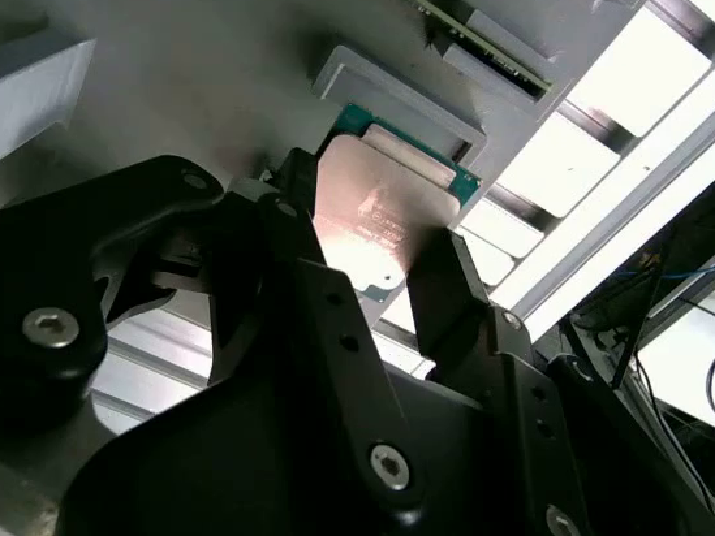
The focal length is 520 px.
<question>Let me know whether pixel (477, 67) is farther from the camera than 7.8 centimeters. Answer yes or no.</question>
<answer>Yes.</answer>
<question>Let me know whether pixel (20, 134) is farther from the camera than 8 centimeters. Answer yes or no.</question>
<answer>Yes.</answer>
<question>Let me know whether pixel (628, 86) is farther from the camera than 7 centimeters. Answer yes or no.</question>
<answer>Yes.</answer>
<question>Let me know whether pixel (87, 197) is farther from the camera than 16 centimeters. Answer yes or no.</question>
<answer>No.</answer>
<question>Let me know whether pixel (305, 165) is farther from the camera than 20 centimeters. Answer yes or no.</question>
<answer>No.</answer>
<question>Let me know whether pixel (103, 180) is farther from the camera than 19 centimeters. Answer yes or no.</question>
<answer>No.</answer>
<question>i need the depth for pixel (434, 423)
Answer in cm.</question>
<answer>8.2</answer>
